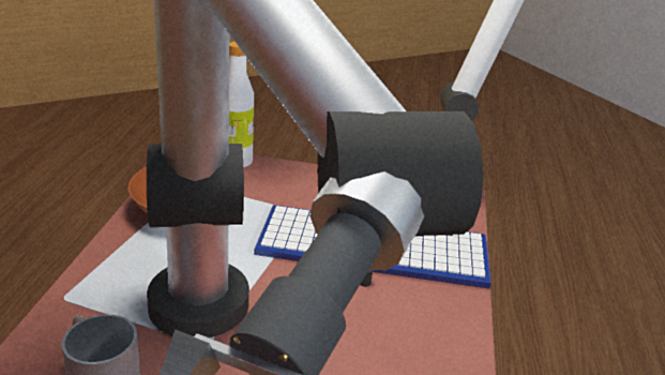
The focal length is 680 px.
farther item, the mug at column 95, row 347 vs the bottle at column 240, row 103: The bottle.
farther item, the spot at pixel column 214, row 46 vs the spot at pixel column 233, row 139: The spot at pixel column 233, row 139.
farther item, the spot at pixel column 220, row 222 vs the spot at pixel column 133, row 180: The spot at pixel column 133, row 180.
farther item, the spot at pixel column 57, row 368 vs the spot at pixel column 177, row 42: The spot at pixel column 57, row 368.
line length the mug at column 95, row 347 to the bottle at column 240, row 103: 537 millimeters.
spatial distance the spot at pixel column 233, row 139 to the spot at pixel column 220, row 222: 444 millimeters.
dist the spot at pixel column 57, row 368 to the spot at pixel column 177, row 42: 421 millimeters.
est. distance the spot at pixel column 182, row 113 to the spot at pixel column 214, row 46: 84 millimeters.
